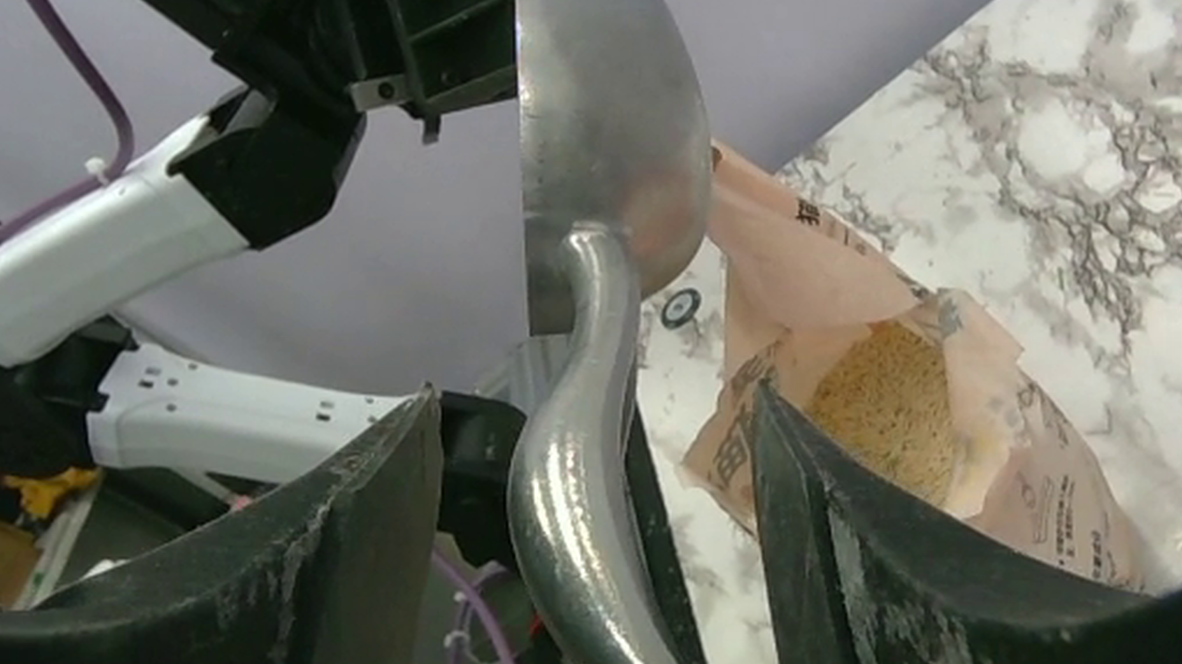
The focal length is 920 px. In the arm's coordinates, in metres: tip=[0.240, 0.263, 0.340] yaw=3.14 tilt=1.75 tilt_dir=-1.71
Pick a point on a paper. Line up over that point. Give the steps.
Paper: at (809, 289)
Going straight down, the gripper lands at: (595, 415)
Error right in the image: about 0.006 m
Error up in the image: about 0.139 m
Image right, in the arm's axes = (cos(yaw), sin(yaw)) = (cos(3.14), sin(3.14)) = (-1.000, 0.002)
Image up, in the arm's axes = (-sin(yaw), cos(yaw)) = (-0.002, -1.000)
Move = error right * image right + error up * image up = 0.006 * (-1.000, 0.002) + 0.139 * (-0.002, -1.000) = (-0.006, -0.139) m
Goal = tip + move = (0.240, 0.263) + (-0.006, -0.139) = (0.234, 0.124) m
Distance to move = sqrt((-0.006)^2 + (-0.139)^2) = 0.139 m
Lined up before moving (within 0.02 m)? 0.139 >= 0.02, so no
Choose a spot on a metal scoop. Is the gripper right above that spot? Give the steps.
Metal scoop: at (609, 87)
Going straight down, the gripper lands at: (595, 415)
Error right in the image: about 0.021 m
Error up in the image: about 0.057 m
Image right, in the arm's axes = (cos(yaw), sin(yaw)) = (cos(3.14), sin(3.14)) = (-1.000, 0.002)
Image up, in the arm's axes = (-sin(yaw), cos(yaw)) = (-0.002, -1.000)
Move = error right * image right + error up * image up = 0.021 * (-1.000, 0.002) + 0.057 * (-0.002, -1.000) = (-0.021, -0.057) m
Goal = tip + move = (0.240, 0.263) + (-0.021, -0.057) = (0.219, 0.206) m
Distance to move = sqrt((-0.021)^2 + (-0.057)^2) = 0.061 m
Lined up (within 0.02 m)? 0.061 >= 0.02, so no
